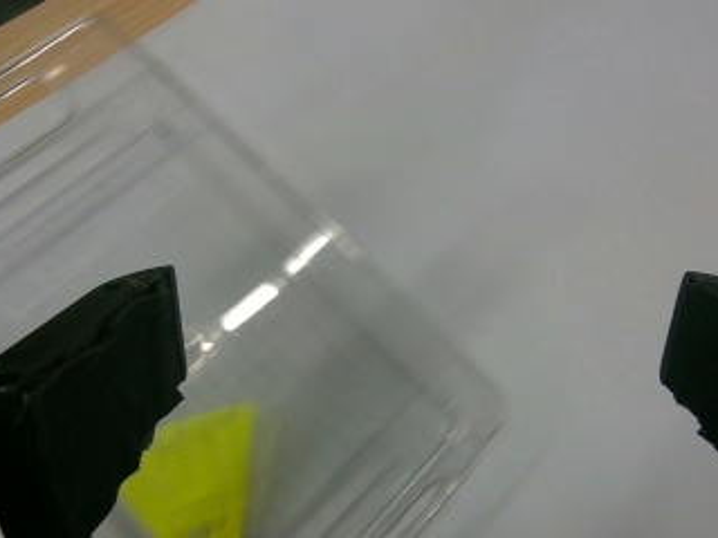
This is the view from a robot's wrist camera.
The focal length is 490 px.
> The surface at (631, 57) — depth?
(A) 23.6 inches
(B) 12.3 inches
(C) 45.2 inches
B
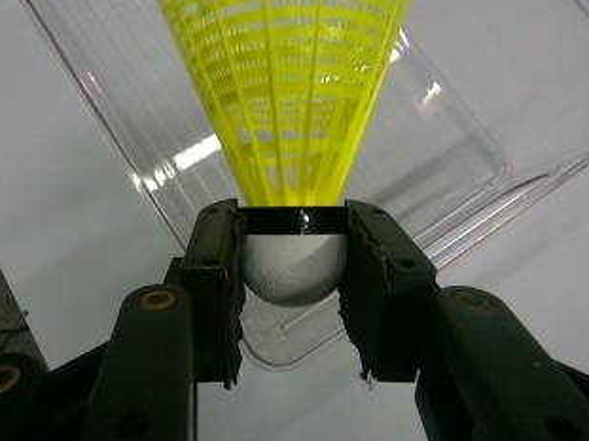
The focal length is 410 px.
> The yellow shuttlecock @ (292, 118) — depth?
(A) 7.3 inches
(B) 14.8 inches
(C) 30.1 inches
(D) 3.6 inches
D
